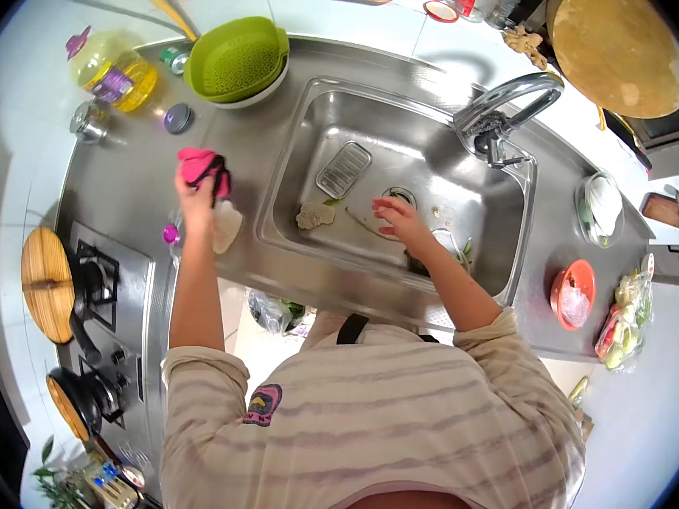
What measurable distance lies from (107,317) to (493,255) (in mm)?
1128

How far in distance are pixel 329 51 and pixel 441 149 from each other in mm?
405

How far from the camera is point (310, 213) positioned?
71.9 centimetres

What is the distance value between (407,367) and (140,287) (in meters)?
0.62

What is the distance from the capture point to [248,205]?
62.5cm

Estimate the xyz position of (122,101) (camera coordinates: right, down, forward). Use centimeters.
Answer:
(-61.7, -43.9, 45.0)

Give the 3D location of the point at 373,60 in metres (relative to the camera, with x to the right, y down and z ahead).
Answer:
(0.085, -0.476, 0.511)

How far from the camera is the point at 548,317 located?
1.702 ft

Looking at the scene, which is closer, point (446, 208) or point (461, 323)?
point (461, 323)

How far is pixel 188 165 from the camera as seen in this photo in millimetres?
389

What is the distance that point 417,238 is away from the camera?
16.27 inches

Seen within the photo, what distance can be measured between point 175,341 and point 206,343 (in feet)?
0.17

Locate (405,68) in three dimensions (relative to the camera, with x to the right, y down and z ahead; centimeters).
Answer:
(16.3, -45.5, 50.9)

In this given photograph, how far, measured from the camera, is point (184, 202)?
381mm

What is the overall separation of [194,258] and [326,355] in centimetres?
24.6

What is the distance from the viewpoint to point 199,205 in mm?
381

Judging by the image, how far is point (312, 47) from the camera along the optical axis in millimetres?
535

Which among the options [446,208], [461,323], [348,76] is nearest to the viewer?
[461,323]

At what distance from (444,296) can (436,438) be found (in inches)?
10.51

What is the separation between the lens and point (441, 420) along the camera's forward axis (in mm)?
182

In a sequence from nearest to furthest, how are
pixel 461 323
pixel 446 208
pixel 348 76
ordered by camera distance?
pixel 461 323
pixel 348 76
pixel 446 208
